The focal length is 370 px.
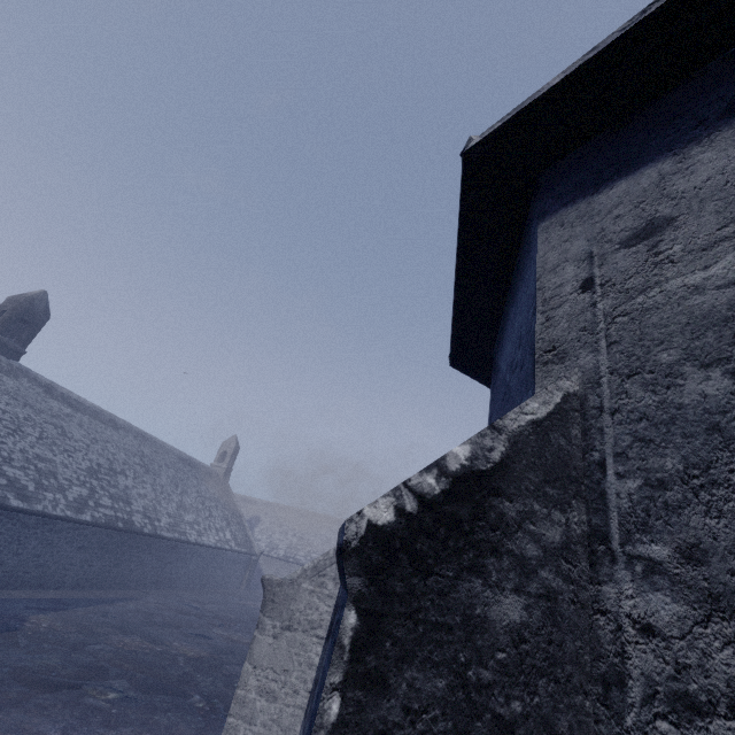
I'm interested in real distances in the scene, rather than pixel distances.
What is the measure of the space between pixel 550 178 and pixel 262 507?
54.3 meters

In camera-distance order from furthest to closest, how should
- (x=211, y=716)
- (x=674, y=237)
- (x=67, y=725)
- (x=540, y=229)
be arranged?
(x=211, y=716)
(x=67, y=725)
(x=540, y=229)
(x=674, y=237)

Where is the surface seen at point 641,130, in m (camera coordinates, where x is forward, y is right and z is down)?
(2.67, 1.99, -1.73)

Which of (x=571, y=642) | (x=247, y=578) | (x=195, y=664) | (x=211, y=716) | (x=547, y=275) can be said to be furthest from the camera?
(x=247, y=578)

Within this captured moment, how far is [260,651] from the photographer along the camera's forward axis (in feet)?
24.5

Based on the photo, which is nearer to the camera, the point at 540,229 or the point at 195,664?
the point at 540,229

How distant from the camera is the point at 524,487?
70.0 inches

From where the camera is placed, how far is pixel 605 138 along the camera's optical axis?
2918 mm

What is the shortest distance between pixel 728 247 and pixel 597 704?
217 centimetres

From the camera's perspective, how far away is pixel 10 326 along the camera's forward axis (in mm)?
19094

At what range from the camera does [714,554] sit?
1.38 meters

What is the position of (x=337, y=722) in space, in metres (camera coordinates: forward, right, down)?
(1.29, -0.11, 1.25)

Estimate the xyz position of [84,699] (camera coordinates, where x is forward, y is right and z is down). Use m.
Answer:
(8.23, -6.34, 7.45)

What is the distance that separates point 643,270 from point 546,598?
1861 mm

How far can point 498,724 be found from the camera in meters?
1.36

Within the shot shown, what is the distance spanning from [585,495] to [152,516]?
26380mm

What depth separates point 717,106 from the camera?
2293mm

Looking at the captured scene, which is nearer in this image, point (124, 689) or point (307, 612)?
point (307, 612)

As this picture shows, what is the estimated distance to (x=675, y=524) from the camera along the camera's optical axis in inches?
59.4

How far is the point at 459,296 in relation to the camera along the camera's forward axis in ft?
15.6

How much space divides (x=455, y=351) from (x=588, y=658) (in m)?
4.63

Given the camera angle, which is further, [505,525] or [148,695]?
[148,695]

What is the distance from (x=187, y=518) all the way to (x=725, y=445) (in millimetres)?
30418
